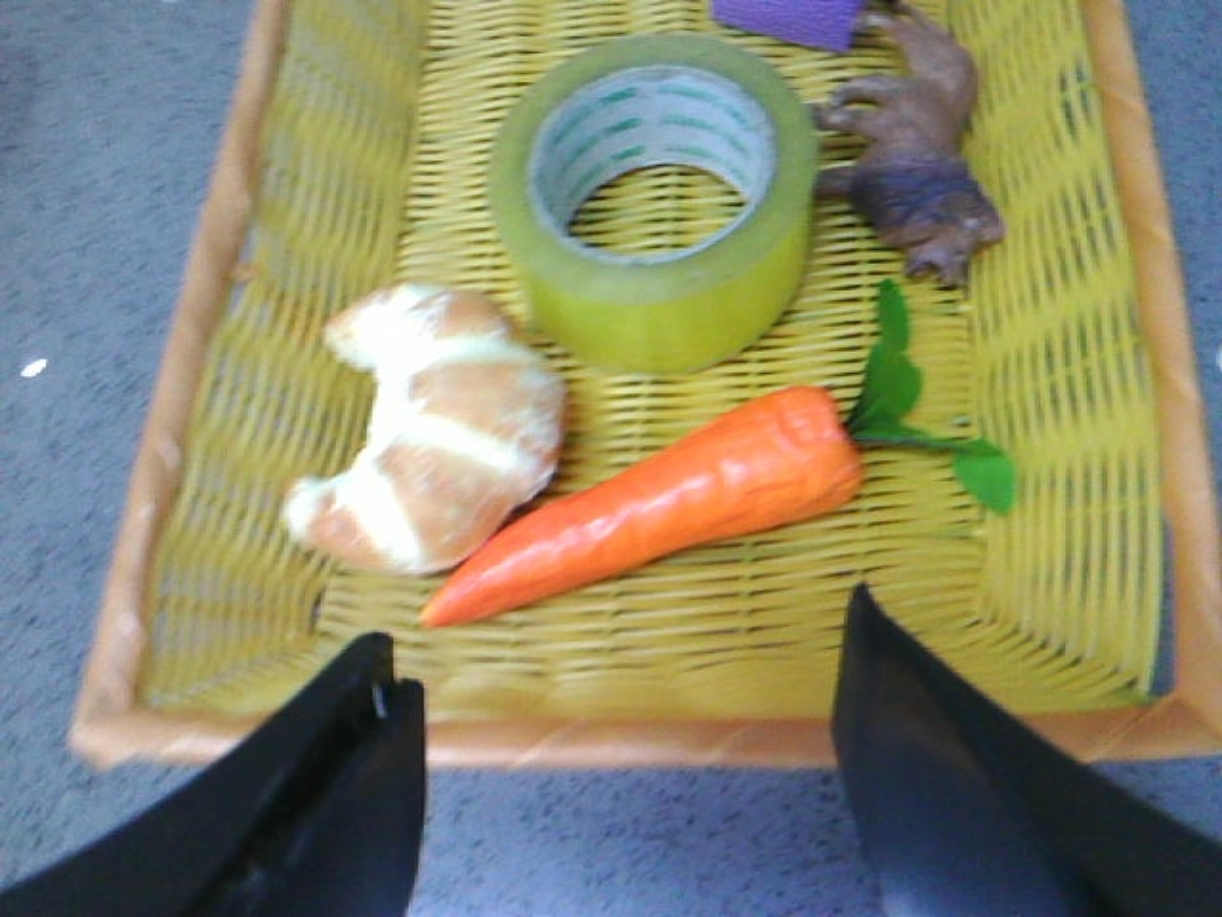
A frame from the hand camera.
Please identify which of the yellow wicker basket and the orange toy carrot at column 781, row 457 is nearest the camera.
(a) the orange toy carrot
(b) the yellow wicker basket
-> (a) the orange toy carrot
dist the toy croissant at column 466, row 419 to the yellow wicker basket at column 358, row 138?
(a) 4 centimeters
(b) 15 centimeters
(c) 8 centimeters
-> (b) 15 centimeters
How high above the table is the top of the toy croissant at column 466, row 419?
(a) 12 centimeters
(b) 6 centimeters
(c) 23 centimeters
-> (b) 6 centimeters
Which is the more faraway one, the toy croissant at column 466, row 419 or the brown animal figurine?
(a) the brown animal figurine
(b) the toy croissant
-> (a) the brown animal figurine
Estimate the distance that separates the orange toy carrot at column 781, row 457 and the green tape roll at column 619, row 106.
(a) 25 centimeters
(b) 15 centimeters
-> (b) 15 centimeters
